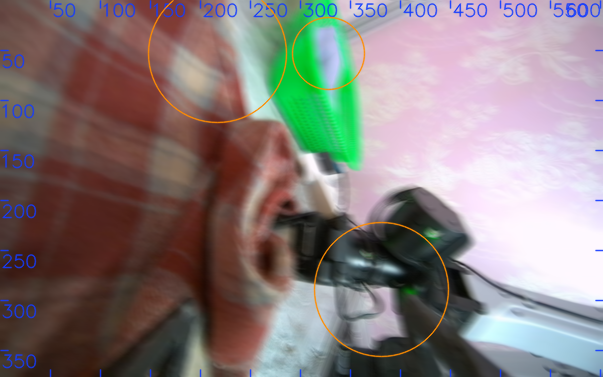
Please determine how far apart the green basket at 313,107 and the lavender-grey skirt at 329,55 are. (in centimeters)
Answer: 11.6 cm.
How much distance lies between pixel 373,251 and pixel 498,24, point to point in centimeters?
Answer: 69.9 cm.
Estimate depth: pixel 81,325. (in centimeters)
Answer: 11.5 cm.
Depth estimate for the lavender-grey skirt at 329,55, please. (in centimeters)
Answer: 38.5 cm.
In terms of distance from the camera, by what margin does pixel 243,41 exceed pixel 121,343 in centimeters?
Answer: 20.4 cm.
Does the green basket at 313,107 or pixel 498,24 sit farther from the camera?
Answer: Pixel 498,24.
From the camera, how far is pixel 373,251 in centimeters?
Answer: 24.0 cm.
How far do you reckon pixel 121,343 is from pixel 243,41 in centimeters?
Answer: 34.1 cm.
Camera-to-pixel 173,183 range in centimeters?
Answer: 17.5 cm.
